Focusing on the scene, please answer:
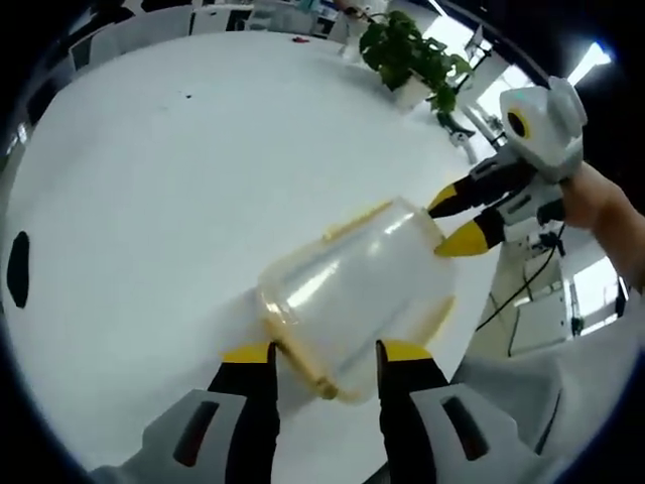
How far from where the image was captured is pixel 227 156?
0.733ft

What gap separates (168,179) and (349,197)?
8.76 inches

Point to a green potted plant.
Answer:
(407,52)

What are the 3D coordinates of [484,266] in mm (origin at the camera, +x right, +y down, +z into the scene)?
(326, 48, 356)

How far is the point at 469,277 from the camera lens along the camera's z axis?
1.035 ft

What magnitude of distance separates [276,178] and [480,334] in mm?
2125

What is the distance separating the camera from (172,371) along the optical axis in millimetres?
117

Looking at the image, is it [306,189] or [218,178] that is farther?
[306,189]

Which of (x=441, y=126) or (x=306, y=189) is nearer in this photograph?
(x=306, y=189)

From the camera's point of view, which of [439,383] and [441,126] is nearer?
[439,383]

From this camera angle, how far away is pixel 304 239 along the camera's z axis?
22.0 centimetres

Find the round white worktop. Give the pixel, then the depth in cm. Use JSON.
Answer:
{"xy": [171, 171], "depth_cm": 18.6}

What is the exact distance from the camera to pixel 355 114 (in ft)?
1.260

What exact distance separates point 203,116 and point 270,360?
0.324 m

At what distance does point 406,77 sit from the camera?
43.1cm

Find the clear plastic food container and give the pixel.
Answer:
[355,285]

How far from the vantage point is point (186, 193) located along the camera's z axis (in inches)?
7.32

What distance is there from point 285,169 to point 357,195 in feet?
0.325

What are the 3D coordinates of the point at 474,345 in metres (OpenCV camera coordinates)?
(1.285, 0.892, 1.391)

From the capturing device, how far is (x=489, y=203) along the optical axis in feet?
0.591
